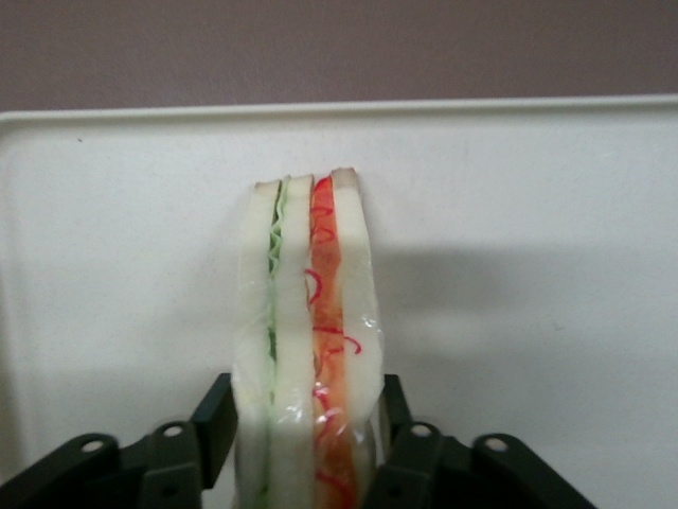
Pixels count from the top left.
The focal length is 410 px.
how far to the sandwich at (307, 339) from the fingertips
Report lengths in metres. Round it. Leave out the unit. 0.04
